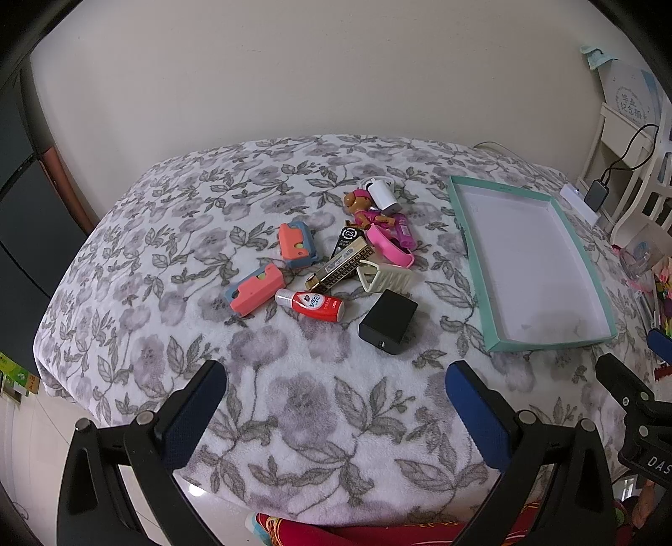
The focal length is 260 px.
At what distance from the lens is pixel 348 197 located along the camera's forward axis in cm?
34.3

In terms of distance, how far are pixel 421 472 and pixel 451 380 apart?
0.144 metres

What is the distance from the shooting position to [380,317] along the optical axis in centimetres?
24.1

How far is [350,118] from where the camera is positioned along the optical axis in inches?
21.40

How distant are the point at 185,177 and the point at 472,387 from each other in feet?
2.237

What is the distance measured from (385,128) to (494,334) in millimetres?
559

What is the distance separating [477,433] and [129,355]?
1.247 feet

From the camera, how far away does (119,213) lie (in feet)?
1.585

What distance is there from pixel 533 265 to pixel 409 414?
27.6 cm

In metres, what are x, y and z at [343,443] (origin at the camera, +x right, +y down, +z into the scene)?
(0.007, 0.138, 0.201)

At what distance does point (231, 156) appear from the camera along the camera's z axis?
1.808 ft

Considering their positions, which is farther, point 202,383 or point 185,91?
point 185,91

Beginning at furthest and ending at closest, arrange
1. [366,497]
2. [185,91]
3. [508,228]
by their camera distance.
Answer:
1. [185,91]
2. [508,228]
3. [366,497]

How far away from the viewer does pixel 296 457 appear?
0.195 metres

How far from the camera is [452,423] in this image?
0.656ft

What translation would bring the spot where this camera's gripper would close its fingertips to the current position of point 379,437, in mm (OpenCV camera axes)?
(40, 97, 71)

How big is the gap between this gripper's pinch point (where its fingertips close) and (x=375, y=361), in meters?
0.127

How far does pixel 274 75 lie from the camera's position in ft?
1.525

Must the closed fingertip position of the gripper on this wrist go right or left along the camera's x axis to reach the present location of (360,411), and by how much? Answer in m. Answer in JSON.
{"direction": "right", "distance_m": 0.024}

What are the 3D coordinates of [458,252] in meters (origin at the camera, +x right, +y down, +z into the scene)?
(0.165, -0.050, 0.317)

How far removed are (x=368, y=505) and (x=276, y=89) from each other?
0.787 m

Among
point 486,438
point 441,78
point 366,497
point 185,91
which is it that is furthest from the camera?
point 185,91

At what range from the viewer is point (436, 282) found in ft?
0.959

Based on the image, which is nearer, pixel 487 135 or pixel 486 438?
pixel 486 438

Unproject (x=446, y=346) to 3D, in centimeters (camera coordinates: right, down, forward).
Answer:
(11.5, 5.9, 24.6)

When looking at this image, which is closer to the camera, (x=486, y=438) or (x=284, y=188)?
(x=486, y=438)

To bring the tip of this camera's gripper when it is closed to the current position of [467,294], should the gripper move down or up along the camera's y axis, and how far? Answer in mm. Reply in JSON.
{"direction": "up", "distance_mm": 29}
